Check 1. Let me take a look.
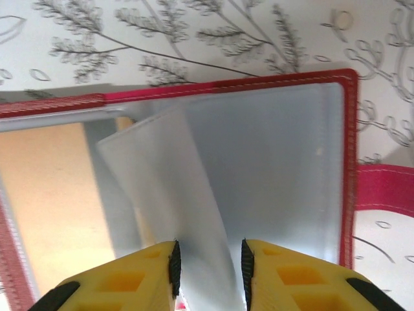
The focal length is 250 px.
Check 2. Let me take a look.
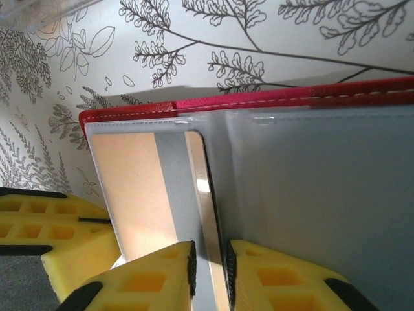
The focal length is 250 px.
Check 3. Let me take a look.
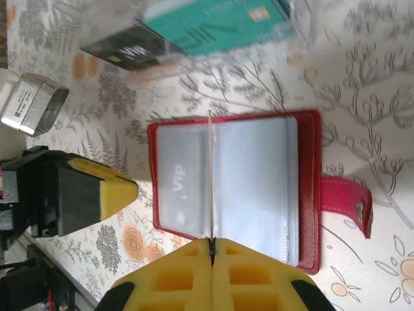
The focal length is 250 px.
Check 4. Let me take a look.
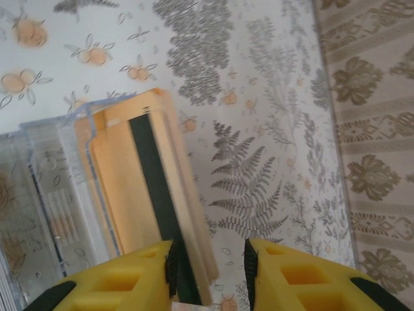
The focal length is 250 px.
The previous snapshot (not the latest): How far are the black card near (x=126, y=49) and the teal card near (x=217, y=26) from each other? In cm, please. 9
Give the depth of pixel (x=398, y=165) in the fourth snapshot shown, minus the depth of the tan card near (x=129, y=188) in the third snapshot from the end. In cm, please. 23
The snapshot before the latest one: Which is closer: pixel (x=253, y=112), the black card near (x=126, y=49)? pixel (x=253, y=112)
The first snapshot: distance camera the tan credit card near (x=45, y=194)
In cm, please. 10
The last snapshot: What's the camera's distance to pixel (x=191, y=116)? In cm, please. 24
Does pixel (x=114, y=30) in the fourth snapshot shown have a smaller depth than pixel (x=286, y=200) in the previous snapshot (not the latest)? no
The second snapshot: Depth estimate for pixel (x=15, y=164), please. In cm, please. 21
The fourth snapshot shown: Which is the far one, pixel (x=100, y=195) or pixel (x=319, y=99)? pixel (x=319, y=99)
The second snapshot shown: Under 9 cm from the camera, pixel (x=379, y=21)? yes
